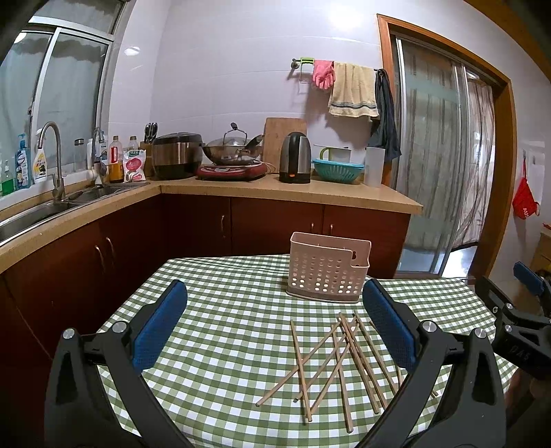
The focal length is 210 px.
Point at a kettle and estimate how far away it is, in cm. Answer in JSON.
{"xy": [295, 159], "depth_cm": 88.4}
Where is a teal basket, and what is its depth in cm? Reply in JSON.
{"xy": [333, 171], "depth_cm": 101.0}
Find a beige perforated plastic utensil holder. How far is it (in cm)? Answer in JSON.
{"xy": [328, 268], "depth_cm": 44.9}
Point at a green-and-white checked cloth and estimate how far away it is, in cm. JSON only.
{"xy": [228, 349], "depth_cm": 33.2}
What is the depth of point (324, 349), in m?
0.34
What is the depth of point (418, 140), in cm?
131.3
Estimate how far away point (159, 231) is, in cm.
89.2
